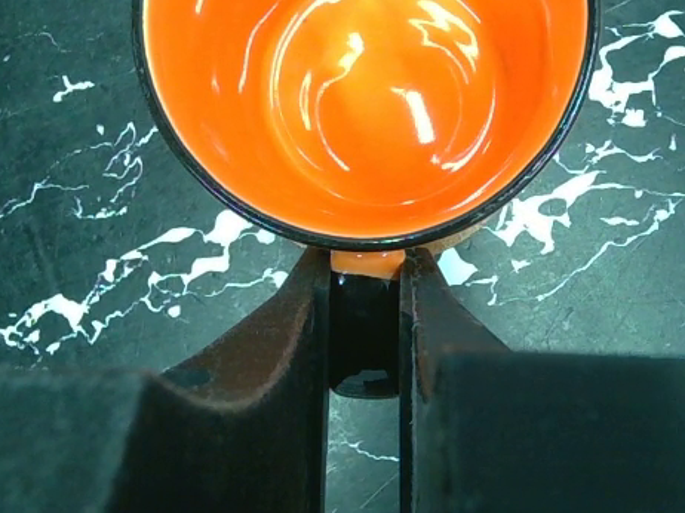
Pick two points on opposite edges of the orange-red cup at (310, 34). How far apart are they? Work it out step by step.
Actual size ≈ 8.3 cm
Edges: (141, 34), (587, 34)
Size in pixels = 587 - 141 = 446 px
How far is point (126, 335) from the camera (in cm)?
22.8
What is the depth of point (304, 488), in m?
0.079
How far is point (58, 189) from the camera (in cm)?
23.5
